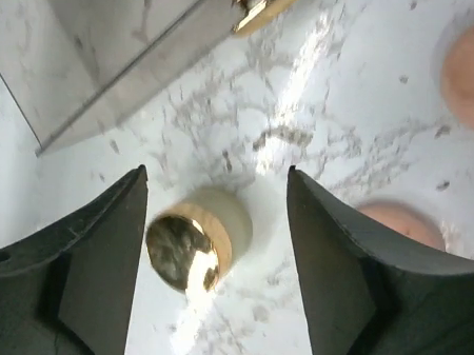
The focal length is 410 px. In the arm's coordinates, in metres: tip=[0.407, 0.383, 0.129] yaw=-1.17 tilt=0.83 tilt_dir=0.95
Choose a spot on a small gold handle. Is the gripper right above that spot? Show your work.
Small gold handle: at (261, 0)
Where the gripper would land: (311, 127)
Offset right in the picture: about -0.011 m
Offset up in the picture: about 0.069 m
Picture right, in the arm's axes = (cos(yaw), sin(yaw)) = (cos(-1.17), sin(-1.17)) = (0.390, -0.921)
Picture up, in the arm's axes = (-sin(yaw), cos(yaw)) = (0.921, 0.390)
Move = offset right * picture right + offset up * picture up = -0.011 * (0.390, -0.921) + 0.069 * (0.921, 0.390) = (0.059, 0.037) m
New position = tip + move = (0.407, 0.383) + (0.059, 0.037) = (0.466, 0.420) m
Length of the move = sqrt(0.059^2 + 0.037^2) = 0.070 m
Lined up (within 0.02 m)? 0.070 >= 0.02, so no
